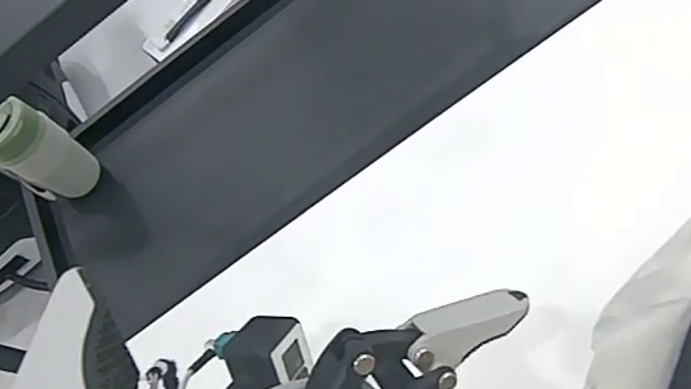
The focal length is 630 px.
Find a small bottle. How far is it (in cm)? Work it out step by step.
Location: (17, 138)
Edge pixels: (22, 178), (55, 122)
Span in the image = sqrt((55 - 22)^2 + (178 - 122)^2) = 65 px
Real span: about 7.5 cm
Distance = focal length * real span / span in the image = 630 * 7.5 / 65 = 72.7 cm
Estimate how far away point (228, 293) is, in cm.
44.4
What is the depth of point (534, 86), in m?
0.435
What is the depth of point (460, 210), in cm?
41.3
